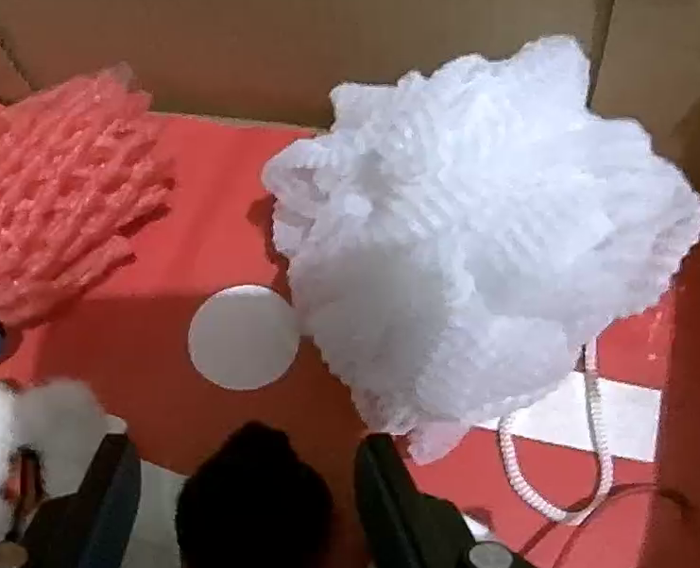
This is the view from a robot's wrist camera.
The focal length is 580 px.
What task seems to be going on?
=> Picking up soft, puffy items
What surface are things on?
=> A red surface with white shapes
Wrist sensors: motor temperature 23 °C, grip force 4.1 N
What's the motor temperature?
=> The motor temperature is 23 °C.
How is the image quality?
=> Somewhat soft and grainy
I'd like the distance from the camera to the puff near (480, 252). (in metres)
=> 0.099 metres
